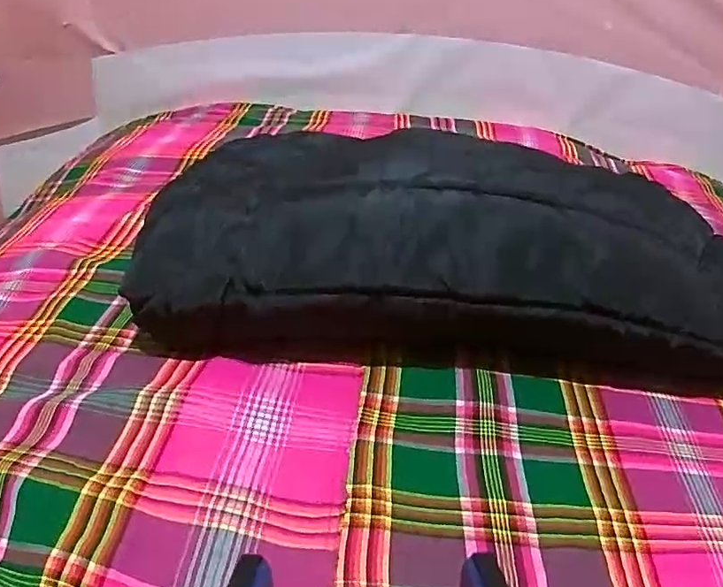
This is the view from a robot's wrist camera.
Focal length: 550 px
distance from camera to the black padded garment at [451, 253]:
0.331 m
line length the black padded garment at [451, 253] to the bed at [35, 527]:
0.278 m
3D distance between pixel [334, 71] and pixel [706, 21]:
0.672 m
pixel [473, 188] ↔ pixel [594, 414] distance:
0.168 m
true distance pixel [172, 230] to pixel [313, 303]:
0.116 m
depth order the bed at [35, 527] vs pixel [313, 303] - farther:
pixel [313, 303]
